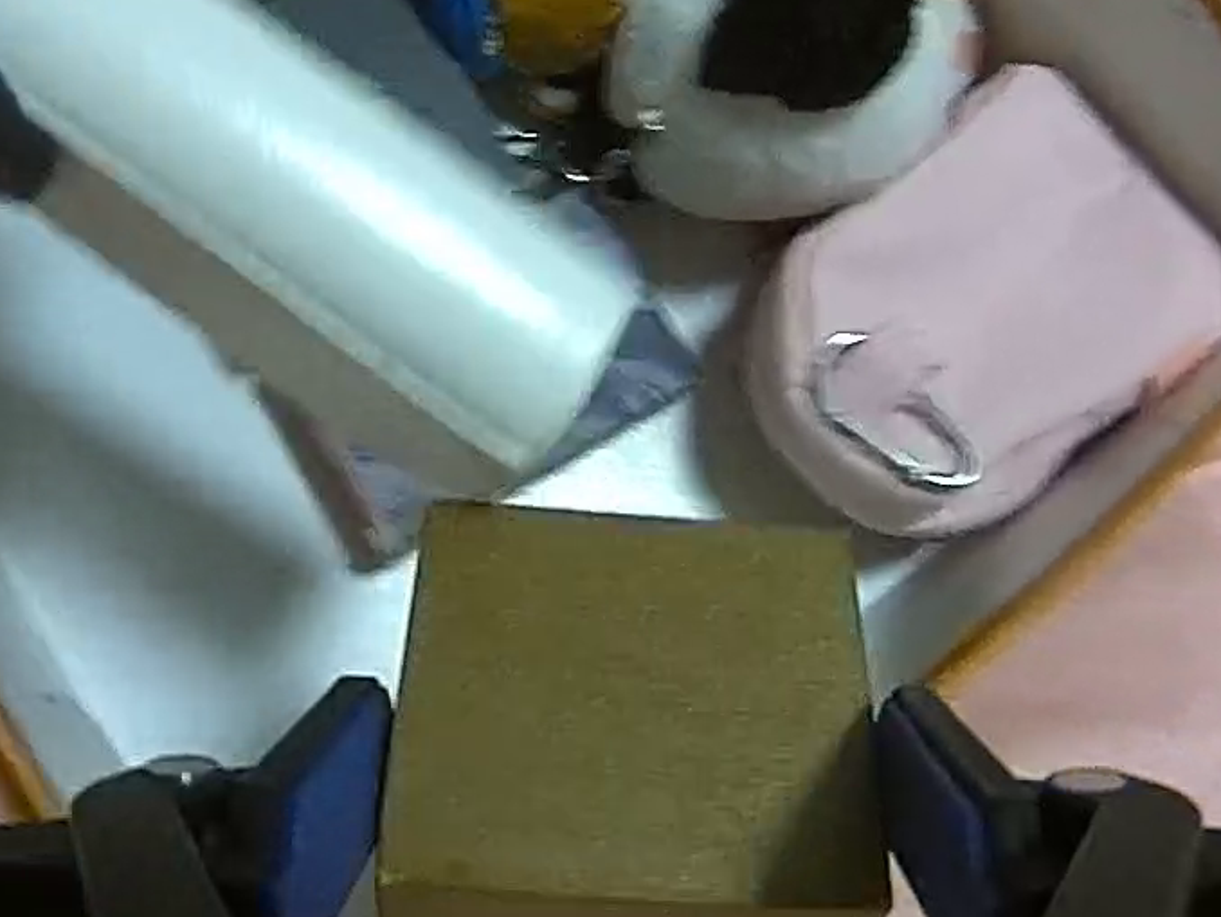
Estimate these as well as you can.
Query: Tell me how wide the pink pouch is. Measure in centimetres.
Result: 7.9
Query: In the actual world, the pink pouch at pixel column 967, row 323 is how far from the small gold box at pixel column 627, row 802 in centimetres?
Result: 21.6
Query: Which of the small gold box or the pink pouch is the shorter distance from the camera?
Result: small gold box
